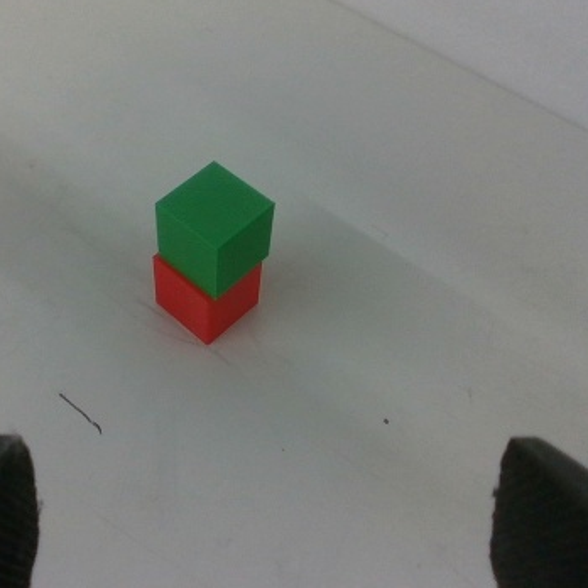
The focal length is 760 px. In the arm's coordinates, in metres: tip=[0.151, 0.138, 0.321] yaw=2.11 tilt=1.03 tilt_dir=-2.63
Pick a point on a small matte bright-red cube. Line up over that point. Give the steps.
Small matte bright-red cube: pixel (206, 306)
Spot straight below the gripper: below the picture
Offset right in the picture ≈ -0.008 m
Offset up in the picture ≈ 0.236 m
Picture right, in the arm's axes = (cos(yaw), sin(yaw)) = (cos(2.11), sin(2.11)) = (-0.513, 0.858)
Picture up, in the arm's axes = (-sin(yaw), cos(yaw)) = (-0.858, -0.513)
Move = offset right × picture right + offset up × picture up = -0.008 × (-0.513, 0.858) + 0.236 × (-0.858, -0.513) = (-0.198, -0.128) m
New position = tip + move = (0.151, 0.138) + (-0.198, -0.128) = (-0.047, 0.010) m
Distance to move = √((-0.198)² + (-0.128)²) = 0.236 m
Lined up to begin with (within 0.02 m)? 0.236 ≥ 0.02, so no
